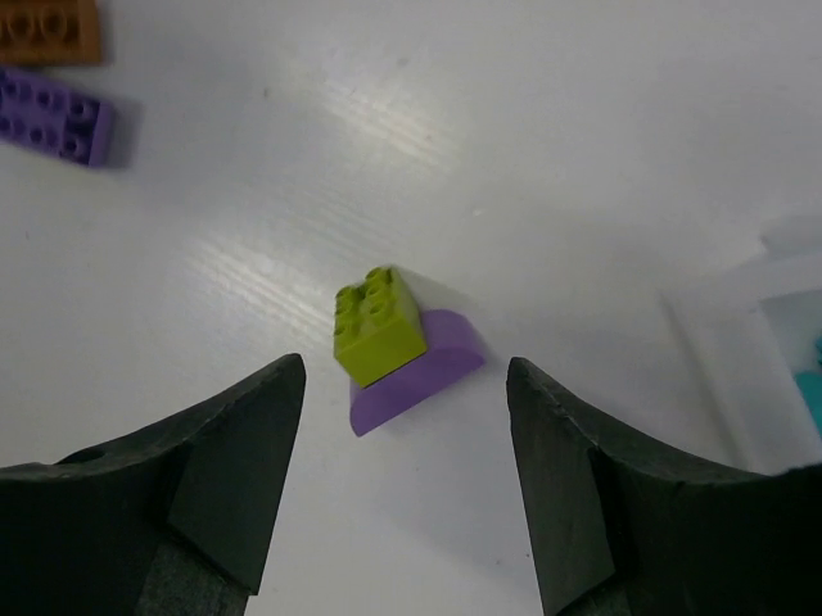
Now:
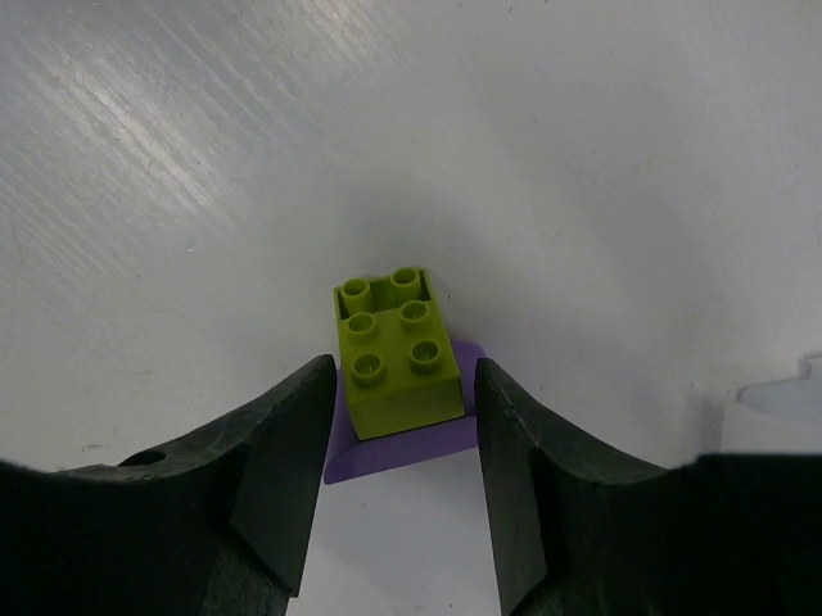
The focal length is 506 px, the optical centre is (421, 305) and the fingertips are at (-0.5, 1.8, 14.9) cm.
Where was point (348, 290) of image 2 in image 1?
[339, 295]
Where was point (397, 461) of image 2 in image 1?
[403, 405]
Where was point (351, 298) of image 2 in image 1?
[340, 298]
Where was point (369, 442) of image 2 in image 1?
[370, 387]
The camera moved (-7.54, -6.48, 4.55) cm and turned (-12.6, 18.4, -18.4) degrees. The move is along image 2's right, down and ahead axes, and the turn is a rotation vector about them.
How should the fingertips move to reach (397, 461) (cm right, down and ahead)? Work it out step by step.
In image 1: (403, 405)
Lens distortion: small
Corrected for the turn = (403, 405) rotated by (12.6, -18.4, 18.4) degrees = (221, 258)
Parallax in y = 258 - 461 = -203 px
Pixels from centre = 258 - 305 = -47 px
Depth = (focal length · move down - pixels from centre · move ahead) / parallax = (506 · (-6.48) - (-47) · 4.55) / (-203) = (-3278.88 - (-213.85)) / (-203) = -3065.03 / (-203) = 15.1 cm
Right of the camera = (x - centre x) · depth / focal length = (397 - 421) · 15.1 / 506 = -0.7 cm
Down from the camera = (y - centre y) · depth / focal length = (461 - 305) · 15.1 / 506 = 4.7 cm
Offset = (right, down, depth) - fingertips = (-0.7, 4.7, 15.1) - (-0.5, 1.8, 14.9) = (-0.2, 2.9, 0.2) cm
Between the fingers? no
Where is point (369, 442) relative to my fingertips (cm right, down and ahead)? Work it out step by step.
In image 1: (370, 387)
Lens distortion: small
Corrected for the turn = (370, 387) rotated by (12.6, -18.4, 18.4) degrees = (190, 229)
Parallax in y = 229 - 442 = -213 px
Pixels from centre = 229 - 305 = -76 px
Depth = (focal length · move down - pixels from centre · move ahead) / parallax = (506 · (-6.48) - (-76) · 4.55) / (-213) = (-3278.88 - (-345.8)) / (-213) = -2933.08 / (-213) = 13.8 cm
Right of the camera = (x - centre x) · depth / focal length = (369 - 421) · 13.8 / 506 = -1.4 cm
Down from the camera = (y - centre y) · depth / focal length = (442 - 305) · 13.8 / 506 = 3.7 cm
Offset = (right, down, depth) - fingertips = (-1.4, 3.7, 13.8) - (-0.5, 1.8, 14.9) = (-0.9, 1.9, -1.1) cm
Between the fingers? yes
